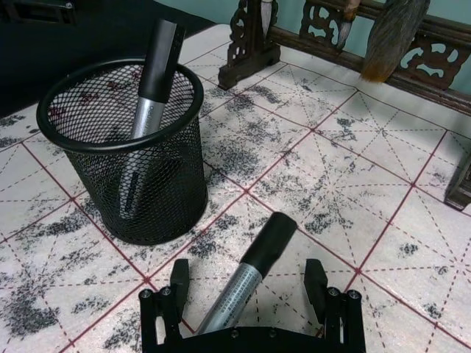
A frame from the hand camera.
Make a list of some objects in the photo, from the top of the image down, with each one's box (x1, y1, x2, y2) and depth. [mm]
carved wooden brush stand: [219, 0, 471, 210], 217 mm
black and silver marker: [119, 19, 185, 218], 161 mm
black mesh pen holder: [37, 59, 208, 245], 166 mm
black and silver marker: [197, 213, 297, 335], 191 mm

